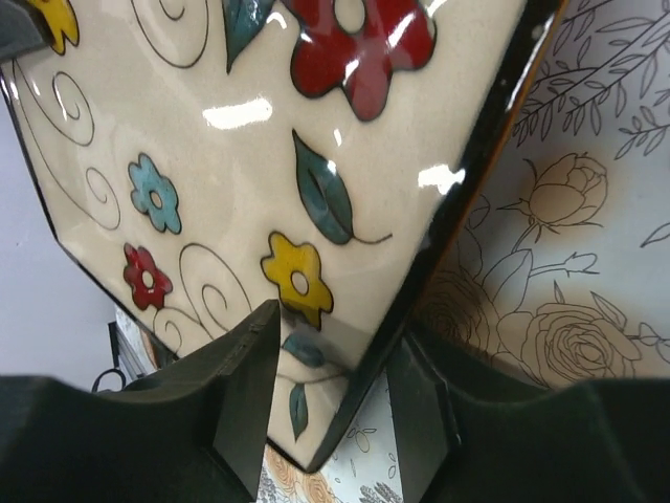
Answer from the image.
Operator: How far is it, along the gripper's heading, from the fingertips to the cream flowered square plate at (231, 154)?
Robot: Approx. 0.027 m.
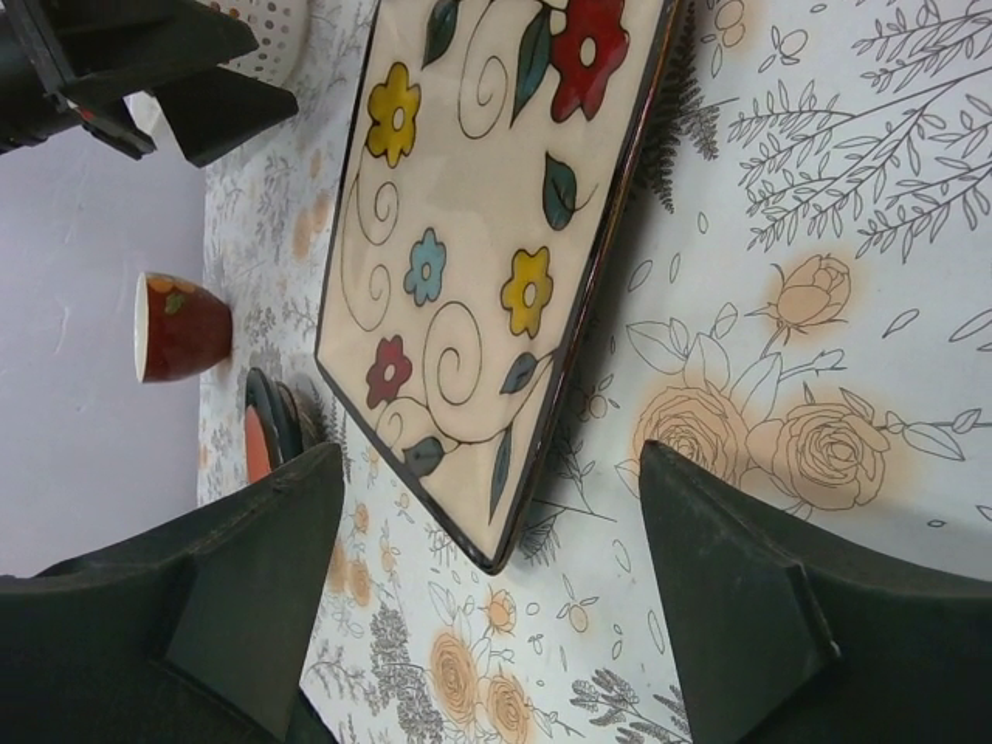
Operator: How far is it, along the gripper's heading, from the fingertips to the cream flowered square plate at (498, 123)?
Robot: Approx. 0.148 m.
